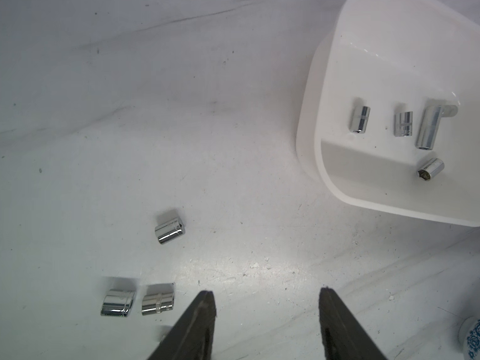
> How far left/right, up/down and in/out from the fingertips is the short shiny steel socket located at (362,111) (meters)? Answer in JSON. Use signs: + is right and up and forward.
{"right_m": 0.114, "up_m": 0.045, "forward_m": 0.173}
